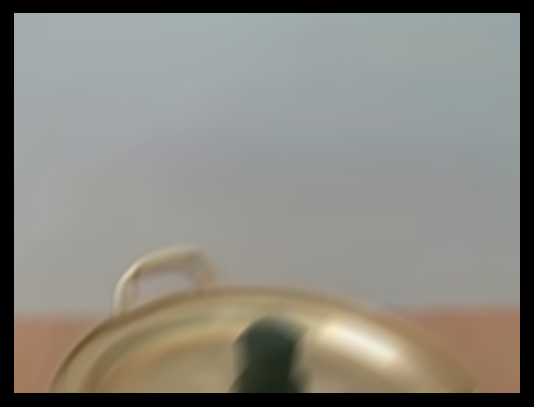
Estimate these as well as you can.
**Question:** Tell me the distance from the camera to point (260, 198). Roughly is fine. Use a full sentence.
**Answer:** The camera is separated from point (260, 198) by 0.49 m.

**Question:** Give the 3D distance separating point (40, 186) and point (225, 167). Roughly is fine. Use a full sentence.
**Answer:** As the crow flies, point (40, 186) to point (225, 167) is 0.11 m.

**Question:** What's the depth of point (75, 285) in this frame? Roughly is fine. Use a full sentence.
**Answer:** Relative to the camera, point (75, 285) sits at a depth of 0.49 m.

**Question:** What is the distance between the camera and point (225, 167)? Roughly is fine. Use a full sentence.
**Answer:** The estimated depth of point (225, 167) from the camera is 0.47 m.

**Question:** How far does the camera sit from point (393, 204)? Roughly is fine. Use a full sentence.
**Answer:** The distance from the camera to point (393, 204) is 0.50 m.

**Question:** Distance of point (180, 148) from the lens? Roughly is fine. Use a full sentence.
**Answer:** The camera's distance to point (180, 148) comes out to 0.46 m.

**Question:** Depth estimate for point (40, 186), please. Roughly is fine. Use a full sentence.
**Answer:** The distance from the camera to point (40, 186) is 0.46 m.

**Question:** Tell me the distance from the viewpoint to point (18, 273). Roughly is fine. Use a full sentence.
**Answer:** The camera is separated from point (18, 273) by 0.48 m.

